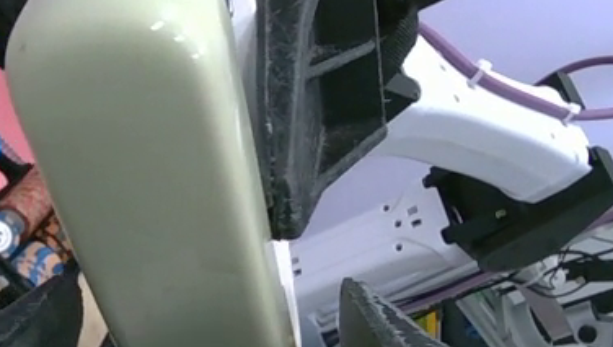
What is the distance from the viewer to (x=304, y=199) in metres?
0.130

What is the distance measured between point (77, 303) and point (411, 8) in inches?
8.34

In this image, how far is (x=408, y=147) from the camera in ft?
1.308

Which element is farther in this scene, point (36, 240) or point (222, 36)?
point (36, 240)

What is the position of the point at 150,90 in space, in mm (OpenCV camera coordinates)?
(-19, -10, 83)

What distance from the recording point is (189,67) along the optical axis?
0.082m

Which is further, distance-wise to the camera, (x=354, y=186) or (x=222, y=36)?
(x=354, y=186)

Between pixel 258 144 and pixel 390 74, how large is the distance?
8.61 inches

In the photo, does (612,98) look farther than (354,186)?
No

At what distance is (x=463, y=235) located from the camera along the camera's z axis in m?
0.514

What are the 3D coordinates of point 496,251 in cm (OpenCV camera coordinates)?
(13.3, 5.5, 50.9)

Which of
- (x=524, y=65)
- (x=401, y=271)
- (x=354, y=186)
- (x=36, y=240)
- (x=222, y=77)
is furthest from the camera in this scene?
(x=354, y=186)

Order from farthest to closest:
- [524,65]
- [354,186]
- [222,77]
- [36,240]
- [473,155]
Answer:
[354,186], [524,65], [36,240], [473,155], [222,77]

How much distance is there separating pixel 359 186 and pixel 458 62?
1.650 ft

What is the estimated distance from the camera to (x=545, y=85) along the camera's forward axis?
0.482 meters

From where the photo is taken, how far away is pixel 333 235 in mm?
582

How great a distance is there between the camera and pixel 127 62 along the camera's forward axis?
0.263 feet

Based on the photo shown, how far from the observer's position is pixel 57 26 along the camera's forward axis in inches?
3.07

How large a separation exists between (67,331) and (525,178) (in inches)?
14.88

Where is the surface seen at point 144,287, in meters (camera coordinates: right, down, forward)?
(-0.024, 0.017, 0.103)

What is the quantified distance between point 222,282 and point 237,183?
18mm

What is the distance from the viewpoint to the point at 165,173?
0.090 m

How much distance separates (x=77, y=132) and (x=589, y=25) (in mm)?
780
